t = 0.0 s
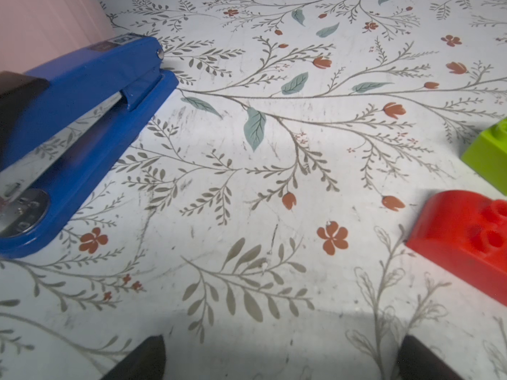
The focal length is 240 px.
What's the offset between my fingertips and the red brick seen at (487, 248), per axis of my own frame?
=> 0.084 m right, 0.031 m up and 0.018 m forward in the gripper frame.
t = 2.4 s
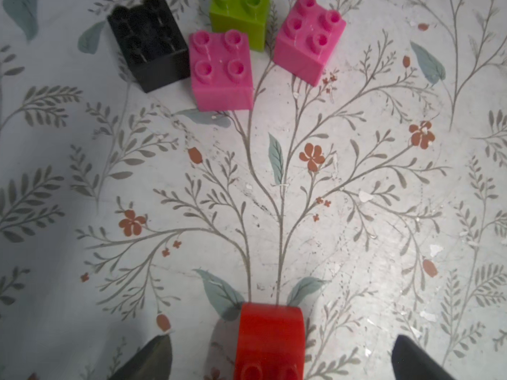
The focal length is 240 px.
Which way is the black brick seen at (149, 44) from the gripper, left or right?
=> My answer: left.
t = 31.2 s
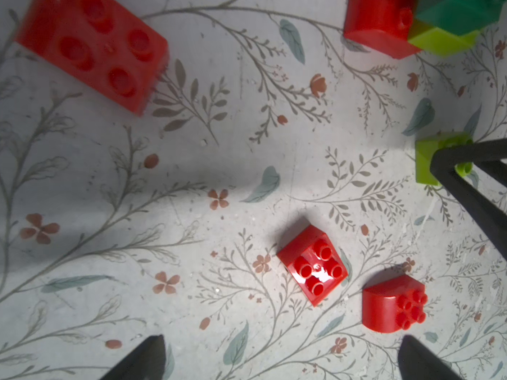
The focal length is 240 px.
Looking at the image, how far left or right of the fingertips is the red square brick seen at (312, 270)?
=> Maybe 0.021 m right.
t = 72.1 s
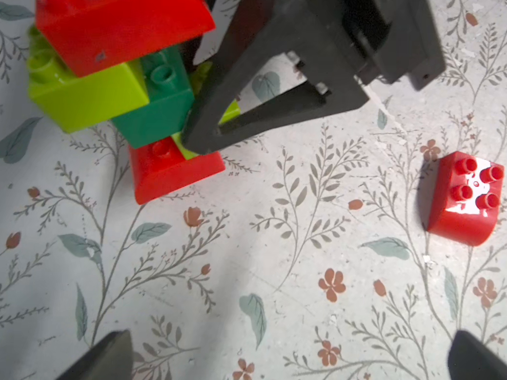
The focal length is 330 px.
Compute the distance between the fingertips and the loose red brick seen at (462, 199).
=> Roughly 0.145 m.
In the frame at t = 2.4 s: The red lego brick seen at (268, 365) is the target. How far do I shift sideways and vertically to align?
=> You'd go 0.004 m left and 0.018 m down.
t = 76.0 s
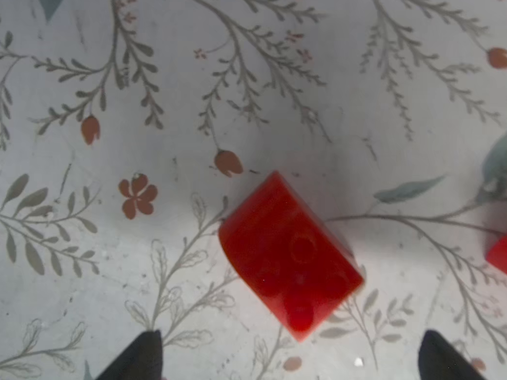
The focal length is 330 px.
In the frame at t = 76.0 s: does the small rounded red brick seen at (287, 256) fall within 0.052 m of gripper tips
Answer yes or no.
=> Yes
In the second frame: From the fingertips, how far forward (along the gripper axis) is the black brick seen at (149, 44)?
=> That'd be 0.086 m.
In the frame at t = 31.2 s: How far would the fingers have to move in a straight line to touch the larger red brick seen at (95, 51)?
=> Around 0.128 m to the larger red brick seen at (95, 51).
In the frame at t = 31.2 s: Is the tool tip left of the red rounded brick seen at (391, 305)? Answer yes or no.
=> Yes
